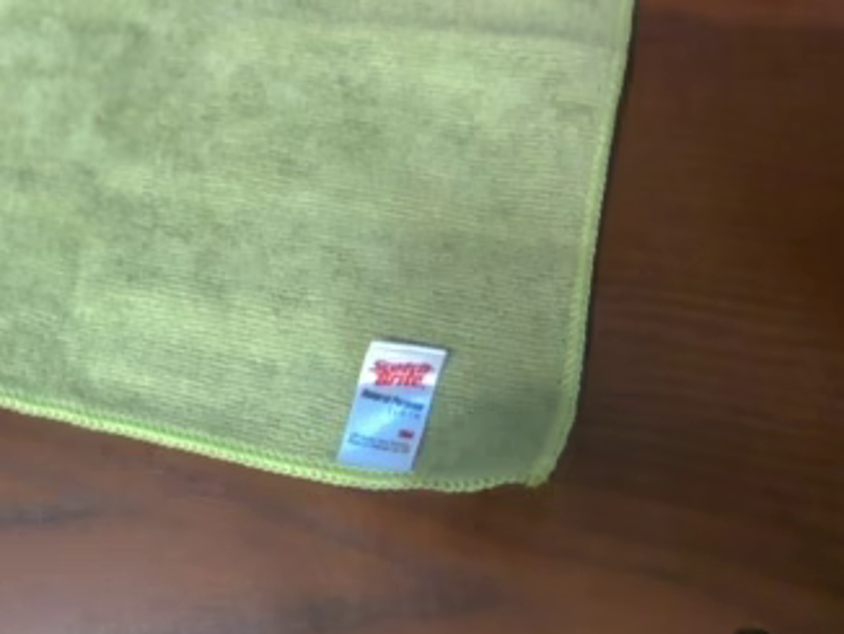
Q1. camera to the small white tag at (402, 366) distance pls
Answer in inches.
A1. around 9.2 in

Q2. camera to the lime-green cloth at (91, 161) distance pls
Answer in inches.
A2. around 10.3 in

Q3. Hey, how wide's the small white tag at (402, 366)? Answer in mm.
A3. around 20 mm

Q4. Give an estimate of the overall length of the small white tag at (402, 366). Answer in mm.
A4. around 36 mm

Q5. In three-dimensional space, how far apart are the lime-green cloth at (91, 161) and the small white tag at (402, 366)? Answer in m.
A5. around 0.117 m

